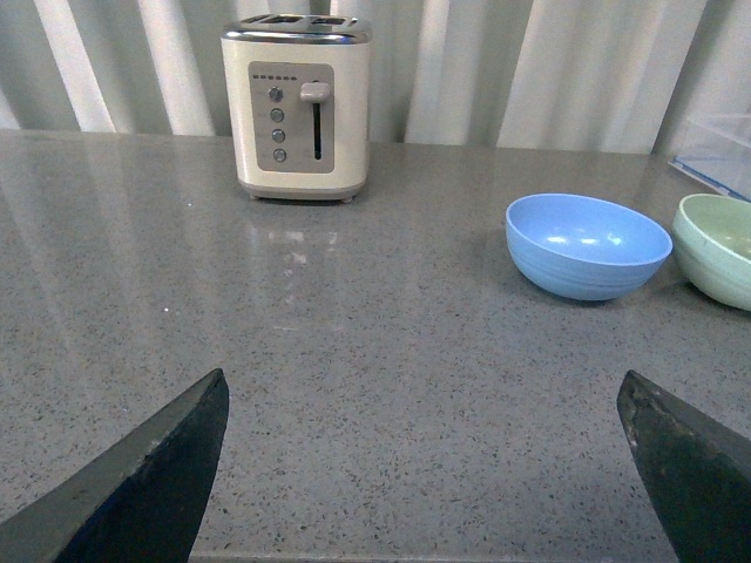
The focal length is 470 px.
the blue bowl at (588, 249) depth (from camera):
43.9cm
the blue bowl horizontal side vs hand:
right
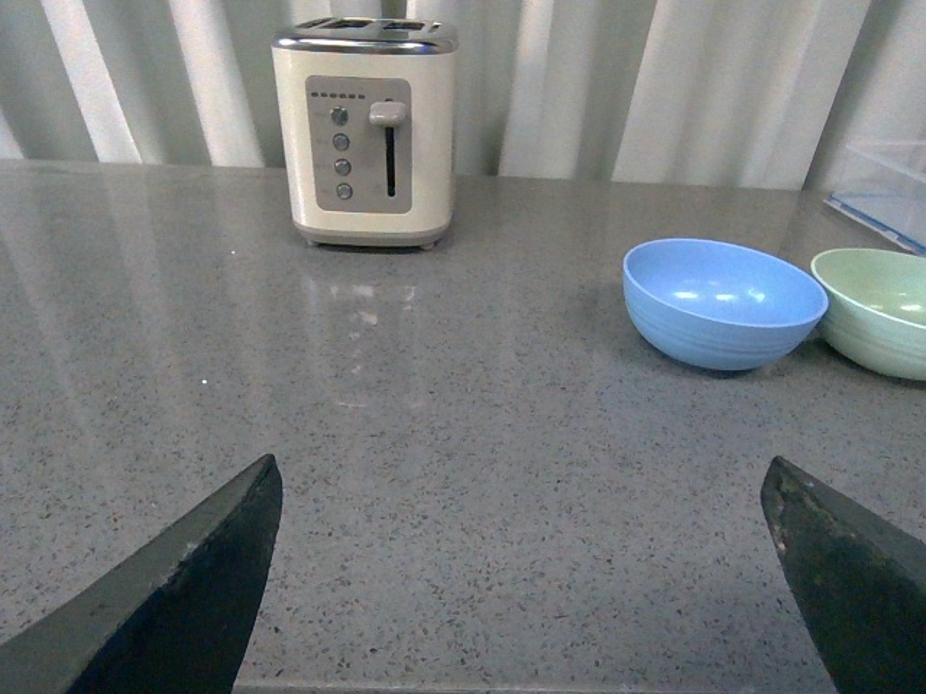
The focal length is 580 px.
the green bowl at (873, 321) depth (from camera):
36.5cm
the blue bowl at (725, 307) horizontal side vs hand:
right
